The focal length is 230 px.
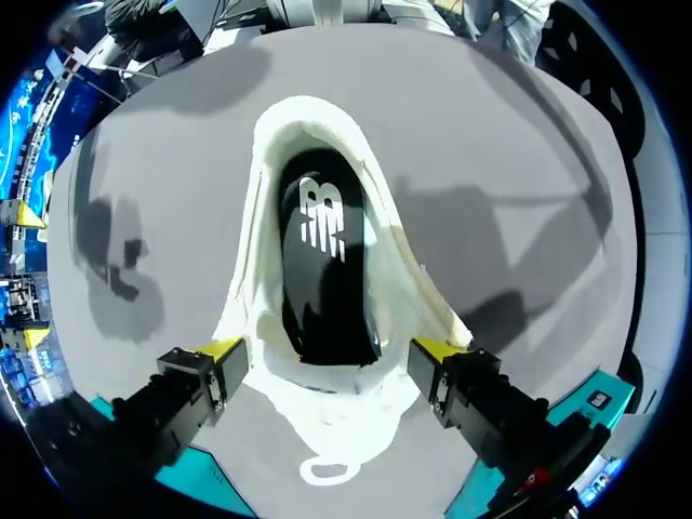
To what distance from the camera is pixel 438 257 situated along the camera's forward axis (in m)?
0.196

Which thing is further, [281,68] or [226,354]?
[281,68]

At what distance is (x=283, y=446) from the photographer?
205 millimetres

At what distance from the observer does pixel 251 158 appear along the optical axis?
19.9cm

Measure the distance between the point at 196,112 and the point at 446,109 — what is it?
0.966 ft

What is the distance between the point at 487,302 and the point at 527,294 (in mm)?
64

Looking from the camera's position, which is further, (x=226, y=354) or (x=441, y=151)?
(x=441, y=151)

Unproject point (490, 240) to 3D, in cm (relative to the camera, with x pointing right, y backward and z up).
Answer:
(15.3, -19.4, 1.8)

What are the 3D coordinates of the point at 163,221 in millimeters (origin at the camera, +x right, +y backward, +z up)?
(-199, -204, 43)

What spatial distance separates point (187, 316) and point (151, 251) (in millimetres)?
91

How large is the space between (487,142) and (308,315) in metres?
0.259

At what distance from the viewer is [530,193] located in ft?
0.622

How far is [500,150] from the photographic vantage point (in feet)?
0.623

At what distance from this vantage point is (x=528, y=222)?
191 millimetres

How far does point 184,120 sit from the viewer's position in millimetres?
200

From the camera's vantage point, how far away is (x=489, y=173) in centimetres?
19.2

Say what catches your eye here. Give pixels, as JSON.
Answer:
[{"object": "black insole", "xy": [325, 271]}]
